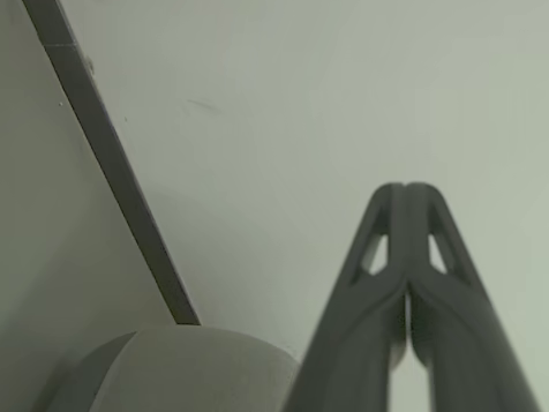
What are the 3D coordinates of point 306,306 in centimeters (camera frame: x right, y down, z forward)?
(6.0, 17.9, 103.3)

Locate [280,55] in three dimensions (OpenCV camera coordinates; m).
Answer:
(0.009, -0.203, 0.762)

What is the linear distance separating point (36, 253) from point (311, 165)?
0.406 metres

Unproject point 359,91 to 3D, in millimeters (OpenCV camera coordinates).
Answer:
(116, -159, 766)

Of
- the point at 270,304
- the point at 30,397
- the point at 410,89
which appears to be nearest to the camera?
the point at 410,89

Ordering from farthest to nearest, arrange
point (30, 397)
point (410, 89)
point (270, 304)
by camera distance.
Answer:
1. point (270, 304)
2. point (30, 397)
3. point (410, 89)

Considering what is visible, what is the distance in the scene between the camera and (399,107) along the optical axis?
30.15 inches

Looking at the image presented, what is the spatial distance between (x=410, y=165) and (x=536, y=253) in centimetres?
26.8

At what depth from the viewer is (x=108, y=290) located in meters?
1.066

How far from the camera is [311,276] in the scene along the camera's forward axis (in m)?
0.989

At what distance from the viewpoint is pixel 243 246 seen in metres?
0.980

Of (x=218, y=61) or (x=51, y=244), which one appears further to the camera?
(x=51, y=244)

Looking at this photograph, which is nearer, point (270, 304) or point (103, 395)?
point (103, 395)

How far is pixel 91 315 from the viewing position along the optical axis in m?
1.024

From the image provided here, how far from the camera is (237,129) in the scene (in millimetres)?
848

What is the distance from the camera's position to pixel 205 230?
97.6 centimetres

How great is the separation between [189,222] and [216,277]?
0.400ft

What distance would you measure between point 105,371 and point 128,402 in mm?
104

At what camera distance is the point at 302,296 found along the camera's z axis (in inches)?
40.13

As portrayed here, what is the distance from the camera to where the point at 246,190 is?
0.912 meters

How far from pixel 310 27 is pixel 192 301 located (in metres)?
0.573

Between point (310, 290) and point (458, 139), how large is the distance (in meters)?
0.392
